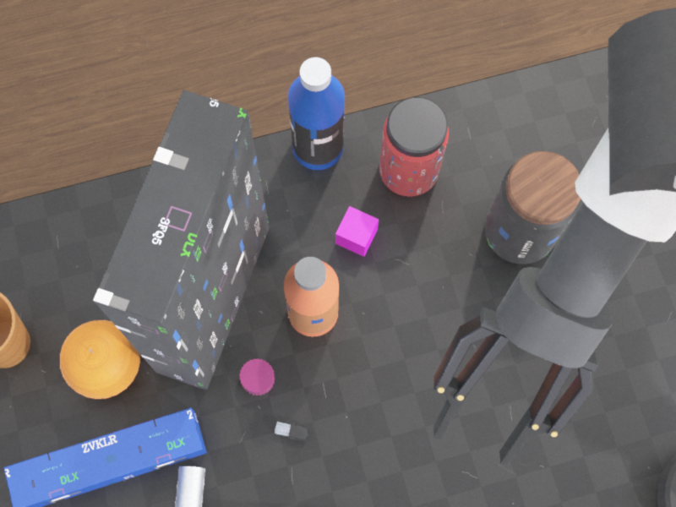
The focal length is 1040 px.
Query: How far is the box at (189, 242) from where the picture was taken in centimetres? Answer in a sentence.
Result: The depth is 82.8 cm.
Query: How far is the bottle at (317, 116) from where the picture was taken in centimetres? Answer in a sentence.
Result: The depth is 104.8 cm.
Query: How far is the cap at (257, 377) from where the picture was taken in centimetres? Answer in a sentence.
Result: The depth is 109.0 cm.
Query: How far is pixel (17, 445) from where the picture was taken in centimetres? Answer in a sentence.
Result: The depth is 108.6 cm.
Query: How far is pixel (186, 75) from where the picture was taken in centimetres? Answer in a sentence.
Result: The depth is 194.5 cm.
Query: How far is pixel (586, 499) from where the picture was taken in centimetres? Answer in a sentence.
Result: The depth is 107.3 cm.
